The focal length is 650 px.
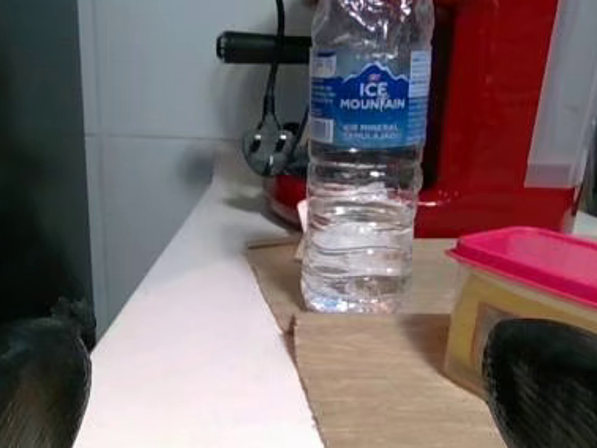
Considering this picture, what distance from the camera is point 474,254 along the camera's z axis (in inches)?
11.09

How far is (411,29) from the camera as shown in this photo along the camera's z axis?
321 mm

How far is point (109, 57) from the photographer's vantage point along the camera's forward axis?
714 mm

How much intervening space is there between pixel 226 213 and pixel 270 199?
0.147 ft

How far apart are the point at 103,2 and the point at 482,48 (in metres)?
0.418

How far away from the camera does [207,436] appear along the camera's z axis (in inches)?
9.50

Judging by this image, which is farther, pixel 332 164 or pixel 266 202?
pixel 266 202

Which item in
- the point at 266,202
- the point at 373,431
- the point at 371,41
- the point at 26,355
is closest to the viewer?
the point at 26,355

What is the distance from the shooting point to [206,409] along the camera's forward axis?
0.261 m

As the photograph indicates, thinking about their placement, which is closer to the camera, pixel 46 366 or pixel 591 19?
pixel 46 366

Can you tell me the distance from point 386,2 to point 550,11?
21.5 centimetres

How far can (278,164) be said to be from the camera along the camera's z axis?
0.555 metres

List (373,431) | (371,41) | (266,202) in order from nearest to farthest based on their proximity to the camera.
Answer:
1. (373,431)
2. (371,41)
3. (266,202)

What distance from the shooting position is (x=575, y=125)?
1.684 feet

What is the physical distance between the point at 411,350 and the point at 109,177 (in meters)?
0.525

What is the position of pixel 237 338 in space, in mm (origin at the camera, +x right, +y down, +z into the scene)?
(-32, 60, 330)

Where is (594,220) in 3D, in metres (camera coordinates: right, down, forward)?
(0.293, -0.002, 0.665)

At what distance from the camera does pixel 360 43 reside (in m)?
0.318

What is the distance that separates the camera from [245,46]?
570 mm

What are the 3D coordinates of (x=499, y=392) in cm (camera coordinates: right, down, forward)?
(3.0, 2.5, 9.7)

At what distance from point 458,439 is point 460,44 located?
0.327 meters

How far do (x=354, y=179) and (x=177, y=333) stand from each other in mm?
123
